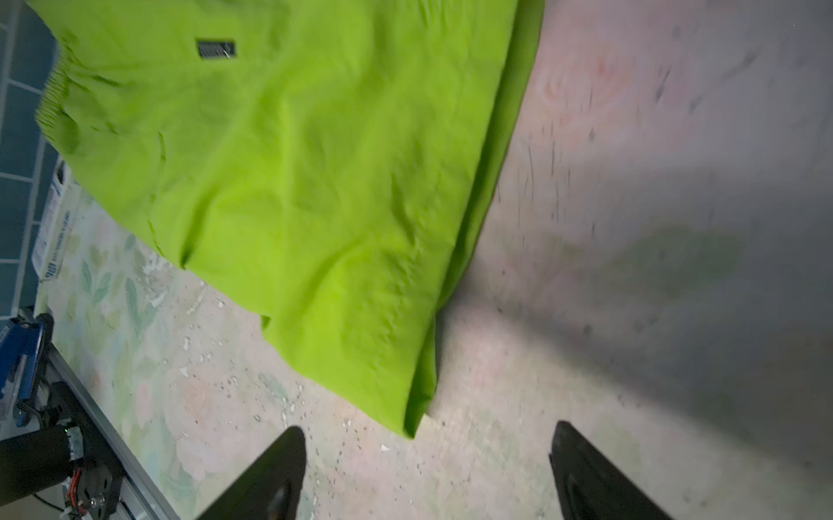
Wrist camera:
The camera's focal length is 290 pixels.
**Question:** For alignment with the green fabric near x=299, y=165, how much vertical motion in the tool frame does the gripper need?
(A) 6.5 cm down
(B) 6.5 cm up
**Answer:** B

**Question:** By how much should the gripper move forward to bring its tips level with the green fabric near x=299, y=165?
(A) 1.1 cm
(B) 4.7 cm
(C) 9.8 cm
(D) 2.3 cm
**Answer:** C

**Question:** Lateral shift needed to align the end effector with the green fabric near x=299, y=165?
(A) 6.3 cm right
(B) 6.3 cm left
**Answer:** B

